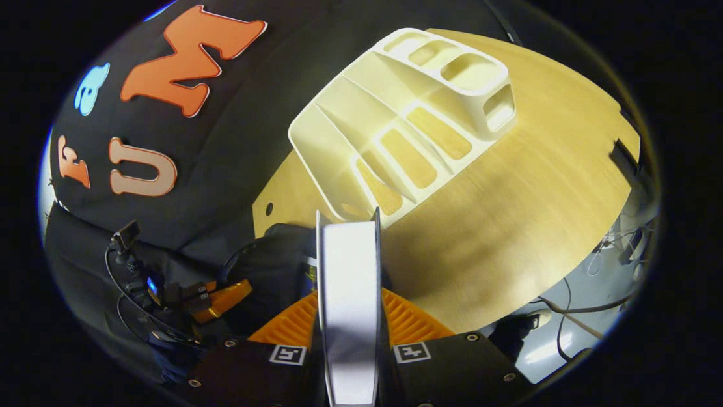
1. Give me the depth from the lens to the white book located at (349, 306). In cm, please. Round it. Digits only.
11
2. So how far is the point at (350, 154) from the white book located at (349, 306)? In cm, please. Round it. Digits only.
41
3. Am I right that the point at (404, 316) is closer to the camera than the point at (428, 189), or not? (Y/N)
Y
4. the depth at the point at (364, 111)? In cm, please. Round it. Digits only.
39
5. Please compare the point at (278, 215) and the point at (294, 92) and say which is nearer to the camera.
point at (294, 92)
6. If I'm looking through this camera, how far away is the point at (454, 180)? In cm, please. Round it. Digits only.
33
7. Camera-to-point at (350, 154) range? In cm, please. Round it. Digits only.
47
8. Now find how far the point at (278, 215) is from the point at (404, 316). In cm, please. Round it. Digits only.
65
